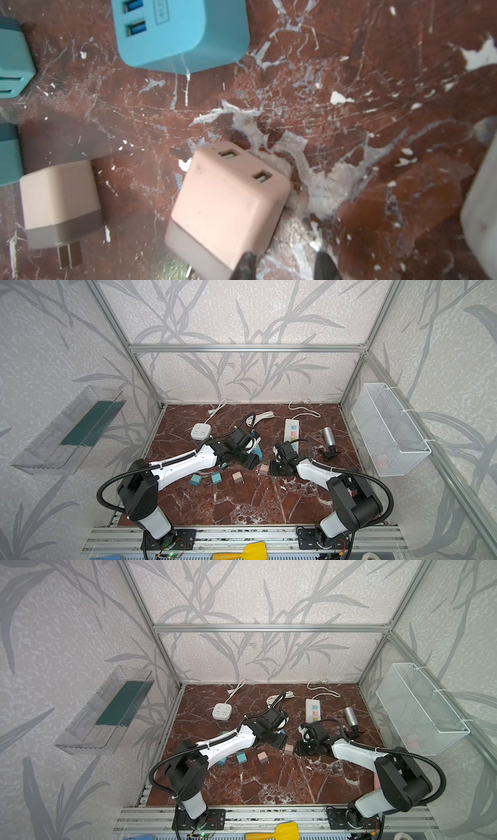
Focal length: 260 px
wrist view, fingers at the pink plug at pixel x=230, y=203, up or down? up
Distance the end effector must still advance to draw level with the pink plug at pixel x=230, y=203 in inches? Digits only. 0.5
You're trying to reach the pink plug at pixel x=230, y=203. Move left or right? left
